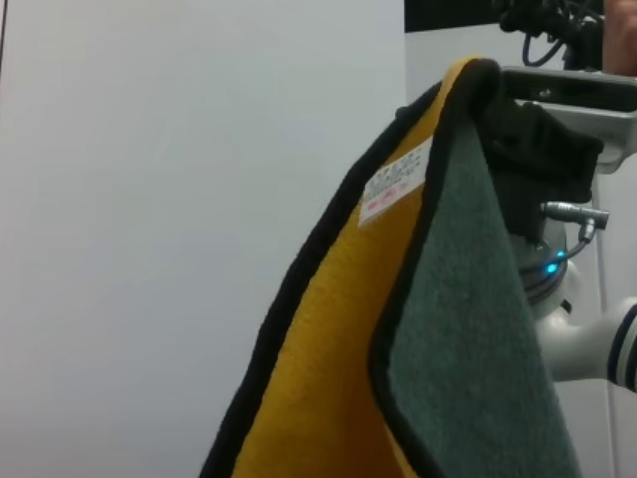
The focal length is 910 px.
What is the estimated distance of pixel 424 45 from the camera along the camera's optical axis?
5.176 ft

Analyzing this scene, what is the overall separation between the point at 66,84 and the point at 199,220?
7.70 inches

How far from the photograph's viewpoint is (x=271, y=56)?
2.963ft

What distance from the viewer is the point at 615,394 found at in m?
1.39

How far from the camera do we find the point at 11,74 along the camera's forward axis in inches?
35.40

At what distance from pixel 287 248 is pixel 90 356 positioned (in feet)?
0.67

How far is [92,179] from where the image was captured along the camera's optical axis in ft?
2.86

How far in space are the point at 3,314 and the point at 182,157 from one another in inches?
8.76

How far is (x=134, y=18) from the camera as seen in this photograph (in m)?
0.92

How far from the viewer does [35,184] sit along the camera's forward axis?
869 mm

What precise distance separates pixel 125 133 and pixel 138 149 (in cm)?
2.2

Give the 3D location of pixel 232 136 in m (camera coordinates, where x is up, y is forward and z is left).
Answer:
(0.100, 0.881, 0.084)

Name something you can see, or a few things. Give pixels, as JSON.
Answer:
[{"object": "plush cloth", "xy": [481, 418]}]

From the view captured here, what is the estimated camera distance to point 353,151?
2.868 feet

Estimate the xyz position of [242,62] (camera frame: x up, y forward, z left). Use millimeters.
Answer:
(175, 902, 75)
